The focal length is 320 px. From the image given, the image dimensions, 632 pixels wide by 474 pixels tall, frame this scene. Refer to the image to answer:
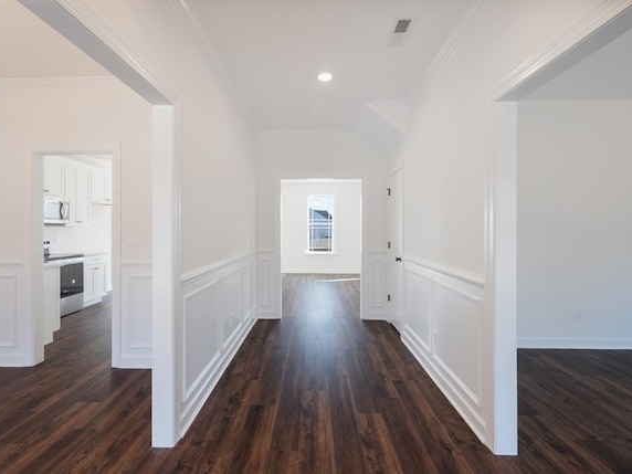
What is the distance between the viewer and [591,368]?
3.08 meters

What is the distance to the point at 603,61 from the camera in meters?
2.63

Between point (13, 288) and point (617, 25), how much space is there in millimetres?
4652

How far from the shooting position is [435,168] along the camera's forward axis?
2890 mm

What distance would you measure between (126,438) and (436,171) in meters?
3.06

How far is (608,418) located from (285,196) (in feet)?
27.1

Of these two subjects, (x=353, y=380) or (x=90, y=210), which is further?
(x=90, y=210)

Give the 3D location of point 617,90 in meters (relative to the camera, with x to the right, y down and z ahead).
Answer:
(2.95, -1.44, 3.20)

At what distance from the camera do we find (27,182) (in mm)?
3023

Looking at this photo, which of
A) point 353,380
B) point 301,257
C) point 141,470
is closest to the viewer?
point 141,470

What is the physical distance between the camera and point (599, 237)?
3.55 m

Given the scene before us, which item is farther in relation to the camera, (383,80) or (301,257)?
(301,257)

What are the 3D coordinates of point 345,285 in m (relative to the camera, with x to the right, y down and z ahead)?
(0.69, 1.15, 7.57)

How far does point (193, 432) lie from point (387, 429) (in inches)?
49.7

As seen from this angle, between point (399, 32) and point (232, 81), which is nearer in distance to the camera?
point (399, 32)

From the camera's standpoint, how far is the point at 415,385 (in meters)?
2.73

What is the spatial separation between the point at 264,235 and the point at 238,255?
46.2 inches

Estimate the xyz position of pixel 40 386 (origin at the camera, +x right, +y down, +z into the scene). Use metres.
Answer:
(-2.34, 1.26, 2.62)

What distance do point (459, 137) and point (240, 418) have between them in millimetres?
2577

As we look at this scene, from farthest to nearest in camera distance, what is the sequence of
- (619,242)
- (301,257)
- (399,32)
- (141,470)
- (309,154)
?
1. (301,257)
2. (309,154)
3. (619,242)
4. (399,32)
5. (141,470)

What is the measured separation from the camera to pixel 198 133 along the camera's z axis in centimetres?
238

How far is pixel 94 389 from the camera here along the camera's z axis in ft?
8.47

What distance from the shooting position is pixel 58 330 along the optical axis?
4.02m
